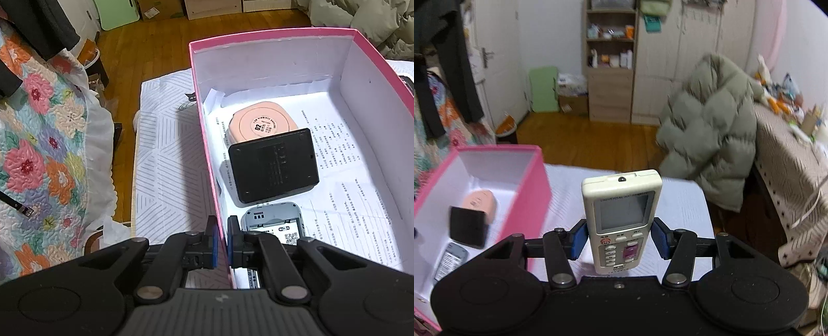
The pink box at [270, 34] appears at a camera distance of 9.0 inches.
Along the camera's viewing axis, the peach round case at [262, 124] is 10.4 inches out.
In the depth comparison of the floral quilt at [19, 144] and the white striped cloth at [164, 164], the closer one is the white striped cloth.
